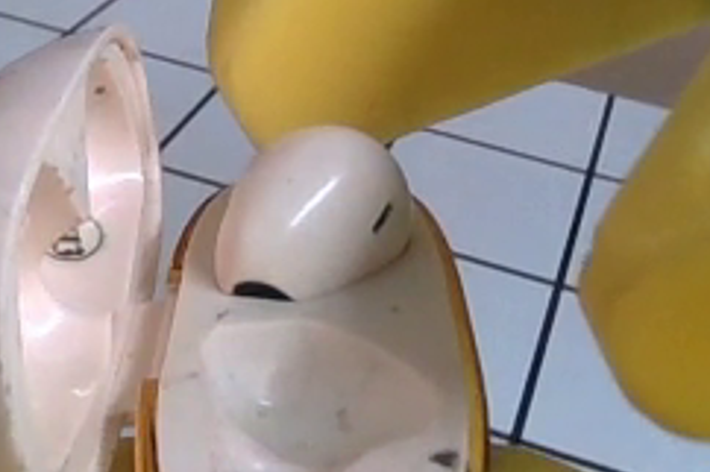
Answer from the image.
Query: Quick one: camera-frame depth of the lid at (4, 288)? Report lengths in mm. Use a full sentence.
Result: The lid at (4, 288) appears at a camera distance of 62 millimeters.
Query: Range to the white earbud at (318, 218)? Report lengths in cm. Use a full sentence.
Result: The z-distance from the camera to the white earbud at (318, 218) is 8.8 centimeters.
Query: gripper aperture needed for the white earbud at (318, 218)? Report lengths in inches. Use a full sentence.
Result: The real-world width of the white earbud at (318, 218) is close to 0.6 inches.
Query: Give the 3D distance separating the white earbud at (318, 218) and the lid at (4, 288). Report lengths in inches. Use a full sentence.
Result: The real-world distance between the white earbud at (318, 218) and the lid at (4, 288) is approximately 1.2 inches.
